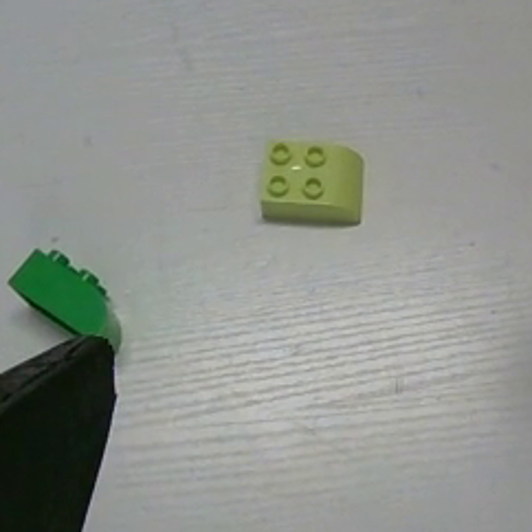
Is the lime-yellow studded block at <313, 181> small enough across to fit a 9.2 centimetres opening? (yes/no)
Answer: yes
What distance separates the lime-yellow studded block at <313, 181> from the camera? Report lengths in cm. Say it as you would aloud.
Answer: forty centimetres
